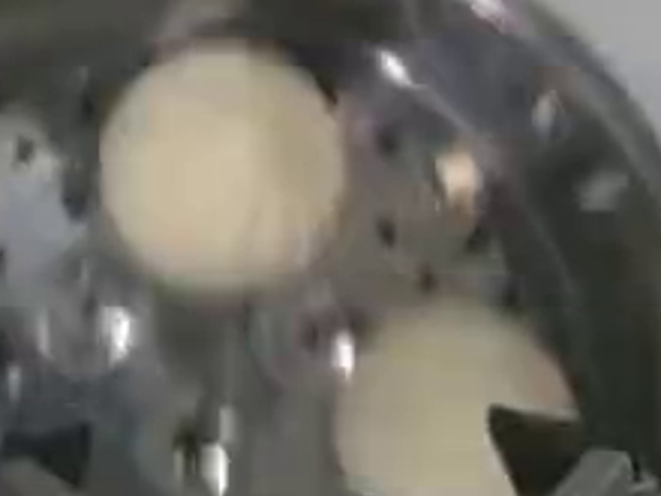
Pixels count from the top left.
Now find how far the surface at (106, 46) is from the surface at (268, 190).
They're about 8.5 cm apart.
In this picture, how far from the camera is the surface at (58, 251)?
About 30.0 cm.
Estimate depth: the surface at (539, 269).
About 32.0 cm.
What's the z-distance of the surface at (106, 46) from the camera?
The camera is 31.3 cm from the surface at (106, 46).
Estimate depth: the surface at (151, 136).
27.0 cm.
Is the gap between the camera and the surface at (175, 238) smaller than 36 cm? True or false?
True.
